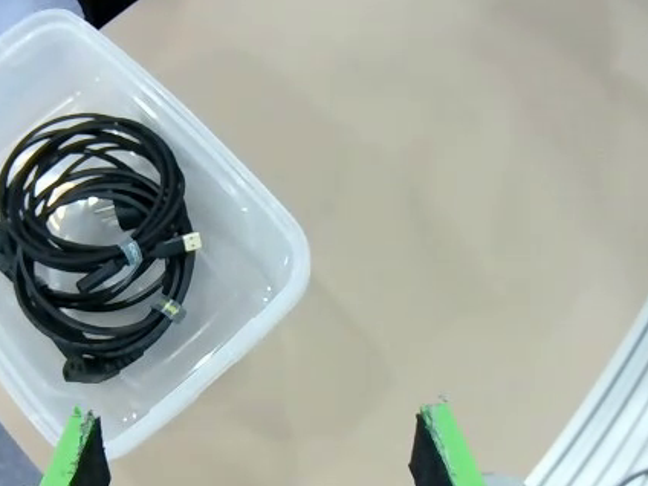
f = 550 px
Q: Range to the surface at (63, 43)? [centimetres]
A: Depth: 41.7 centimetres.
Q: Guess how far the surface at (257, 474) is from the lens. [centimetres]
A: Maybe 40.1 centimetres.
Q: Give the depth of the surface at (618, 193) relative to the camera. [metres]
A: Roughly 0.505 metres from the viewpoint.
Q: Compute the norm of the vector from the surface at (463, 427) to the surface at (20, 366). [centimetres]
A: ~33.9 centimetres
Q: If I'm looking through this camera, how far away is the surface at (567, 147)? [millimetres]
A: The camera is 517 millimetres from the surface at (567, 147).
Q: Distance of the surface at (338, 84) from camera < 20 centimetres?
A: no
